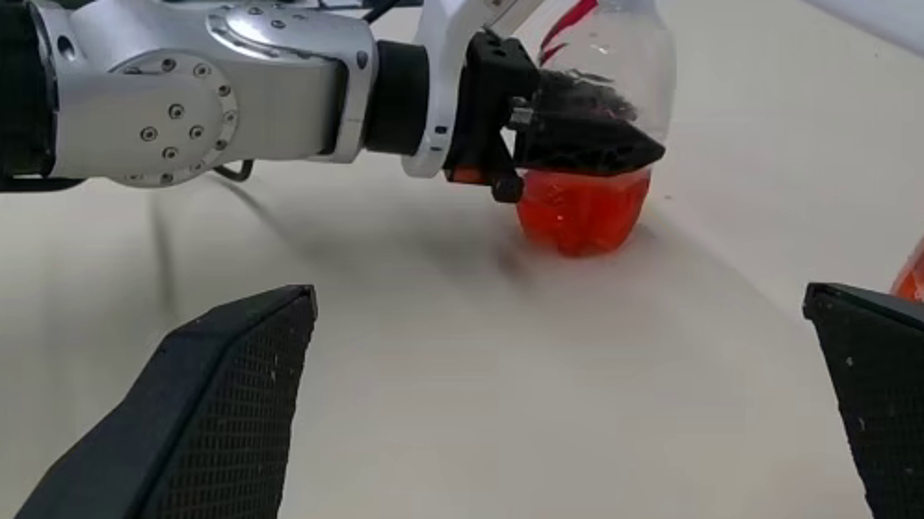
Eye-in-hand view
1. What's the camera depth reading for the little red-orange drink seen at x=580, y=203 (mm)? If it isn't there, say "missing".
In camera coordinates, the little red-orange drink seen at x=580, y=203 has a depth of 353 millimeters.
